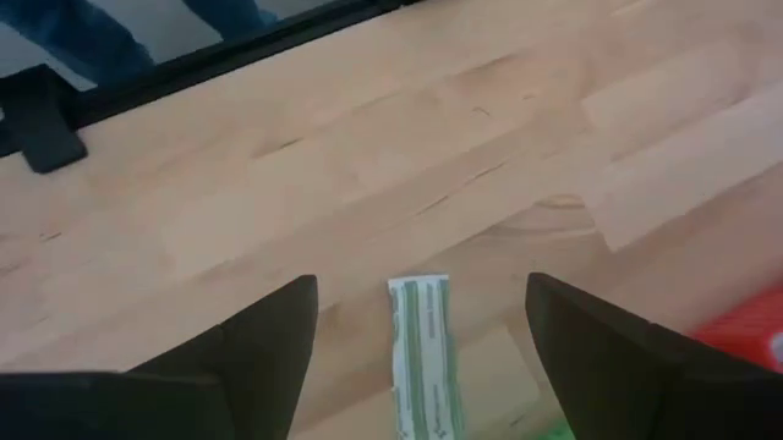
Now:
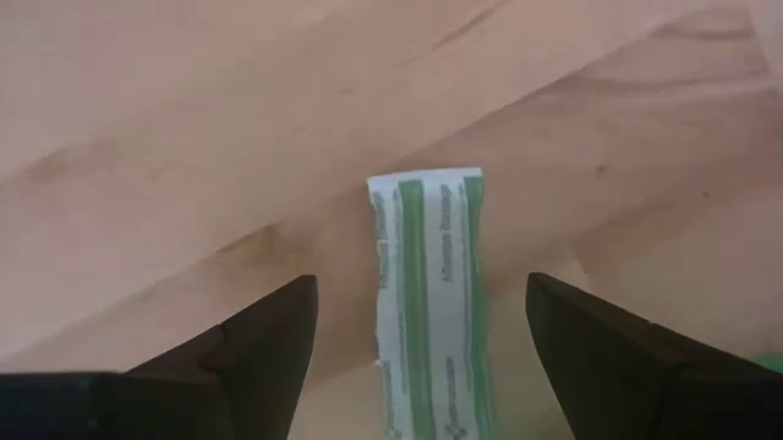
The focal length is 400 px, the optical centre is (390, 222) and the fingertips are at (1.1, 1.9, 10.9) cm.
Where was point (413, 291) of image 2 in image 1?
[413, 344]
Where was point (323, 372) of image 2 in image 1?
[354, 397]
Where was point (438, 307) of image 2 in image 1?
[427, 353]
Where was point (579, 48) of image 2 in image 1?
[497, 212]
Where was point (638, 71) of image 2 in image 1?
[529, 224]
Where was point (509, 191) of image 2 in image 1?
[464, 288]
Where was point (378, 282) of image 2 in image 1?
[394, 337]
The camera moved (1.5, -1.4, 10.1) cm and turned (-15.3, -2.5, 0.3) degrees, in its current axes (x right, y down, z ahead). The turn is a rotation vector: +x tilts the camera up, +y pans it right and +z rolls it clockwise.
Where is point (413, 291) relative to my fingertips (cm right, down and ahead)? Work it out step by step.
Same point in image 1: (413, 344)
Lens distortion: small
With the camera's turn undone = (413, 344) rotated by (15.3, 2.5, -0.3) degrees = (430, 234)
Parallax in y = 234 − 291 = -57 px
Pixels from centre = 234 − 222 = 12 px
Depth = (focal length × move down − pixels from centre × move ahead) / parallax = (400 × (-1.4) − 12 × 10.1) / (-57) = (-560 − 121.2) / (-57) = -681.2 / (-57) = 12.0 cm
Right of the camera = (x − centre x) × depth / focal length = (413 − 390) × 12.0 / 400 = 0.7 cm
Down from the camera = (y − centre y) × depth / focal length = (291 − 222) × 12.0 / 400 = 2.1 cm
Offset = (right, down, depth) − fingertips = (0.7, 2.1, 12.0) − (1.1, 1.9, 10.9) = (-0.4, 0.2, 1.1) cm
Is that point where the fingertips would close? maybe
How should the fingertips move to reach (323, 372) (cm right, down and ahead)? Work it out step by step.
Same point in image 1: (354, 397)
Lens distortion: small
With the camera's turn undone = (354, 397) rotated by (15.3, 2.5, -0.3) degrees = (374, 280)
Parallax in y = 280 − 372 = -92 px
Pixels from centre = 280 − 222 = 58 px
Depth = (focal length × move down − pixels from centre × move ahead) / parallax = (400 × (-1.4) − 58 × 10.1) / (-92) = (-560 − 585.8) / (-92) = -1145.8 / (-92) = 12.5 cm
Right of the camera = (x − centre x) × depth / focal length = (323 − 390) × 12.5 / 400 = -2.1 cm
Down from the camera = (y − centre y) × depth / focal length = (372 − 222) × 12.5 / 400 = 4.7 cm
Offset = (right, down, depth) − fingertips = (-2.1, 4.7, 12.5) − (1.1, 1.9, 10.9) = (-3.2, 2.8, 1.6) cm
Is that point where the fingertips would close? no
